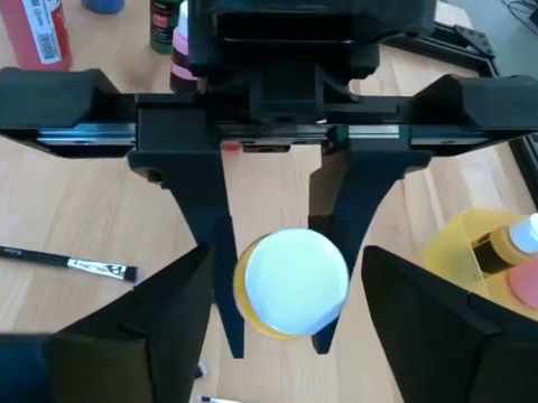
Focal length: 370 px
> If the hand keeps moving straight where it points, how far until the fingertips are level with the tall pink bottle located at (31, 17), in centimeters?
23.9 centimeters
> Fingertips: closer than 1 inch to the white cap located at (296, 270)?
Yes
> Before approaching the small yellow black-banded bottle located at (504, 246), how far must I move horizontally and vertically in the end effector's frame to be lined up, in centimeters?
Right: 19.4 centimeters, down: 8.7 centimeters
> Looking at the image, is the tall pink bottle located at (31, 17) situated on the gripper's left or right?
Left
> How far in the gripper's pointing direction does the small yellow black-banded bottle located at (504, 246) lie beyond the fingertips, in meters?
0.172 meters
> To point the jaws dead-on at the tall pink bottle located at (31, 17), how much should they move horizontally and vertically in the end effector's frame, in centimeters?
Left: 20.0 centimeters, up: 9.2 centimeters
